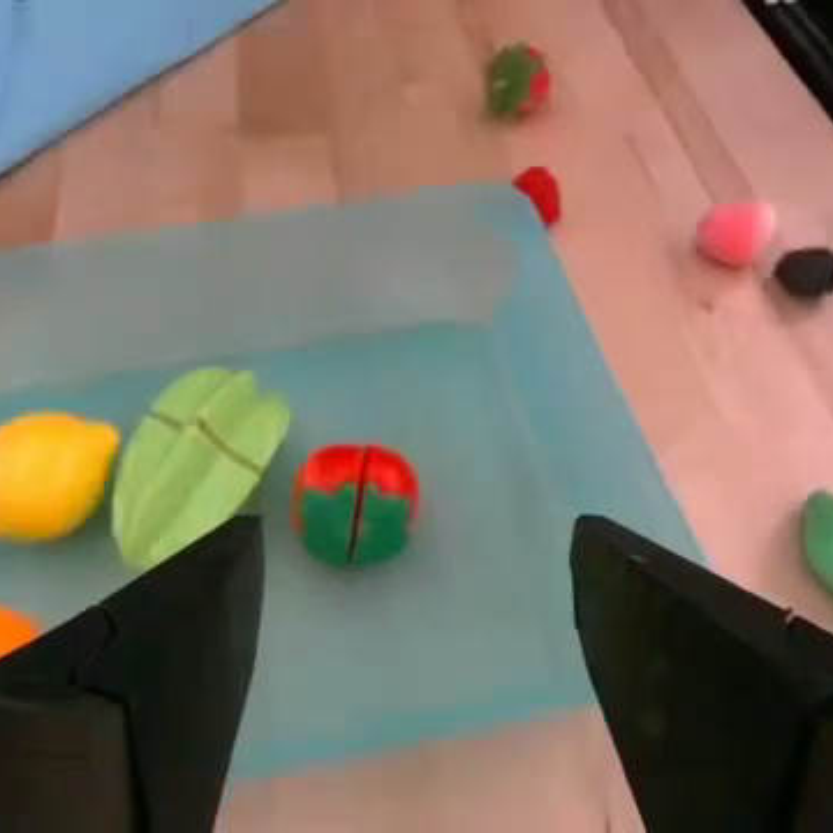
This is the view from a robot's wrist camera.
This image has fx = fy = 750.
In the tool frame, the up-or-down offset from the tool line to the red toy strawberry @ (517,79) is 9.2 cm up.
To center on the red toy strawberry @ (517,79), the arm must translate right.
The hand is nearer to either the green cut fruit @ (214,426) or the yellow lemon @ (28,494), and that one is the green cut fruit.
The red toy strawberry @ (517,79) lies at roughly 39.3 cm from the camera.
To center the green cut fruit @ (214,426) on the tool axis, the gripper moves 5.7 cm left and 3.3 cm down.
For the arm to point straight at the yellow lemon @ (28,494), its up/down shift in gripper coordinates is 5.1 cm down.
